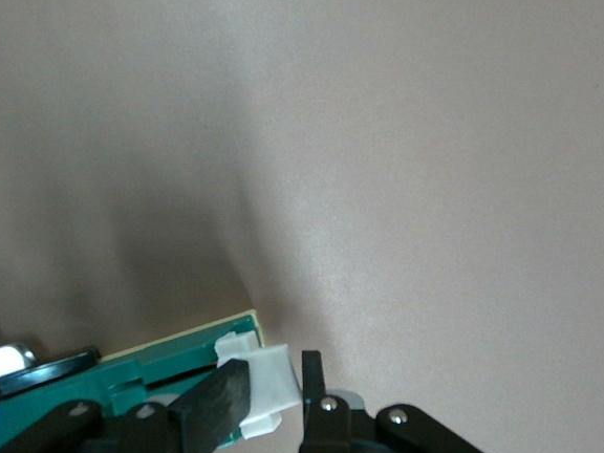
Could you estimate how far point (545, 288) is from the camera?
8.79 inches

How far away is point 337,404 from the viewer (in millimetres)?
117

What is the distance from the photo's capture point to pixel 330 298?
21.1 centimetres

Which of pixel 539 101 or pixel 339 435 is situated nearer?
pixel 339 435

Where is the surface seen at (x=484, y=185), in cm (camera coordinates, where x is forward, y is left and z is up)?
(22.2, -10.0, 2.3)

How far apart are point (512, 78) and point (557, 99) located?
0.03 m

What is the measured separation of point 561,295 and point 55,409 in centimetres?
24.1

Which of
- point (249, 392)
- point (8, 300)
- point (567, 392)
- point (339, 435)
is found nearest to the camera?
point (339, 435)

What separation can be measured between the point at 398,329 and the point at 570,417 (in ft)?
0.36

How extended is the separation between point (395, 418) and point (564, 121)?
204mm

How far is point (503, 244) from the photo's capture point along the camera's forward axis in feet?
0.73

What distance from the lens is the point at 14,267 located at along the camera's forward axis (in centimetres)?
19.5

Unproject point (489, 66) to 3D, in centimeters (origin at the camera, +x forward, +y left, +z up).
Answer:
(22.6, -10.3, 8.8)

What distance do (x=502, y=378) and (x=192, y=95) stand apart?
223 mm

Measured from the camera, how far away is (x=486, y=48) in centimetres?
22.6

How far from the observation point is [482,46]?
0.23m

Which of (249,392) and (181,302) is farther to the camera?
(181,302)

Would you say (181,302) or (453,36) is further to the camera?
(453,36)

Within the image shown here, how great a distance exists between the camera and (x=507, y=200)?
22.3 cm

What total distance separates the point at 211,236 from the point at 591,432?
9.19 inches

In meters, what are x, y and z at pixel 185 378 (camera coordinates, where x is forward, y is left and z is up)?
(0.163, 0.048, -0.062)

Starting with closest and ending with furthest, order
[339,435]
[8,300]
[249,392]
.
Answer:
[339,435]
[249,392]
[8,300]

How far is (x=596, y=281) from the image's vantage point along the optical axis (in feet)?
0.74
